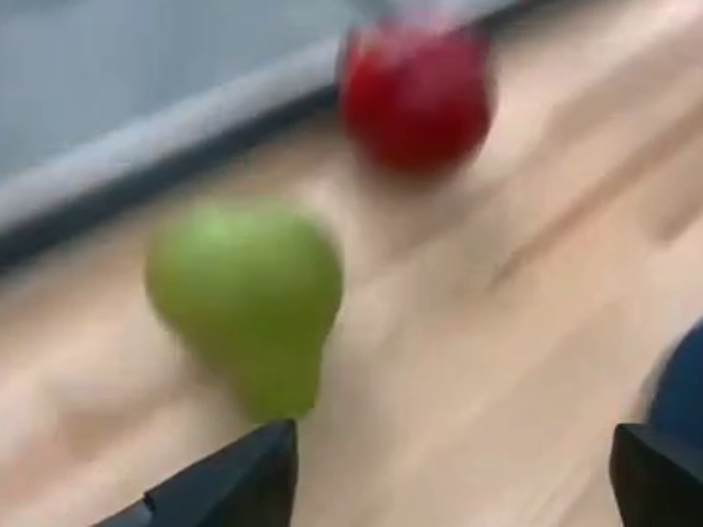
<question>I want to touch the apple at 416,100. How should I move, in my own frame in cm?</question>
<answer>0.8 left, 6.4 up and 23.7 forward</answer>
